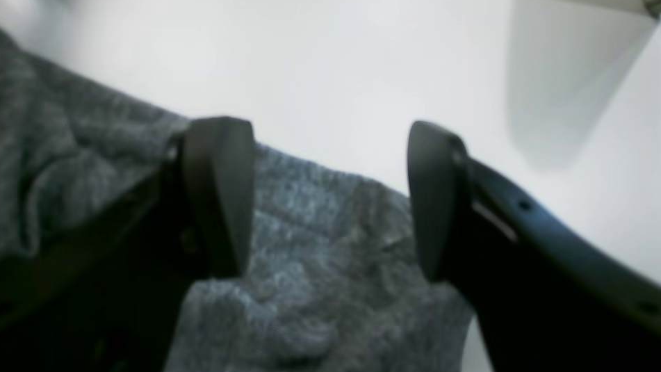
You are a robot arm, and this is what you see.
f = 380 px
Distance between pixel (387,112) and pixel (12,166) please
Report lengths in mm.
176 millimeters

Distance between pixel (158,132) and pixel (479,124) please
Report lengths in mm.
192 millimeters

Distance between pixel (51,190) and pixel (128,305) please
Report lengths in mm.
99 millimeters

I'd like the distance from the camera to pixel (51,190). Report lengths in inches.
5.6 inches

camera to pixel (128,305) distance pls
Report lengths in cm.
7.1 centimeters

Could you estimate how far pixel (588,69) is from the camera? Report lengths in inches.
12.2 inches

